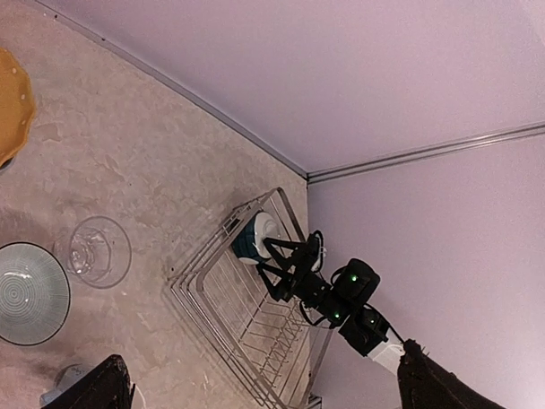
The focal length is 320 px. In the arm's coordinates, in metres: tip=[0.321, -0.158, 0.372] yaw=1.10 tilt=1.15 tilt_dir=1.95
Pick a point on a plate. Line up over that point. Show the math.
Plate: pixel (23, 293)
Spot straight below the gripper: (17, 314)
Offset right in the image ≈ 0.006 m
Offset up in the image ≈ 0.026 m
Image right, in the arm's axes = (cos(yaw), sin(yaw)) = (cos(1.10), sin(1.10)) = (0.454, 0.891)
Image up, in the arm's axes = (-sin(yaw), cos(yaw)) = (-0.891, 0.454)
Move = offset right × image right + offset up × image up = 0.006 × (0.454, 0.891) + 0.026 × (-0.891, 0.454) = (-0.020, 0.017) m
New position = tip + move = (0.321, -0.158) + (-0.020, 0.017) = (0.301, -0.141) m
Distance to move = √((-0.020)² + 0.017²) = 0.026 m
Lined up already (within 0.02 m)? 0.026 ≥ 0.02, so no
